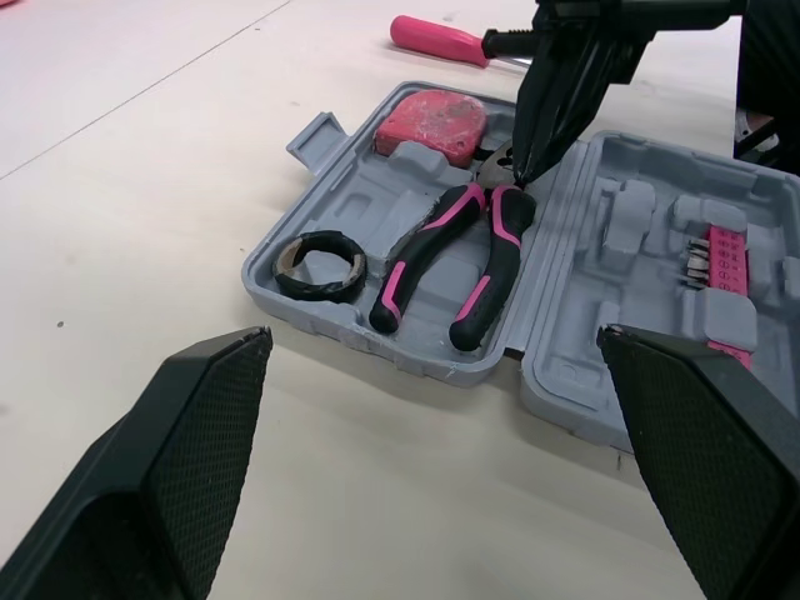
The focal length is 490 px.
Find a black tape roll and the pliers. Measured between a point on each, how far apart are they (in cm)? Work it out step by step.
Black tape roll: pixel (331, 243), depth ≈ 23.5 cm
Pliers: pixel (459, 206), depth ≈ 24.6 cm
Gap across the image ≈ 6.5 cm
Depth gap = 24.6 - 23.5 = 1.1 cm
Total distance = √(gap across the image² + depth gap²) = √(6.5² + 1.1²) = 6.6 cm
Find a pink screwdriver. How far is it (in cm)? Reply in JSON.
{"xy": [413, 34], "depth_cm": 38.7}
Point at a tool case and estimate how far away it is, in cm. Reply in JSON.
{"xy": [623, 205], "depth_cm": 25.3}
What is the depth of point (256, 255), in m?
0.223
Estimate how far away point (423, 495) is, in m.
0.177
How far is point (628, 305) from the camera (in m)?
0.223
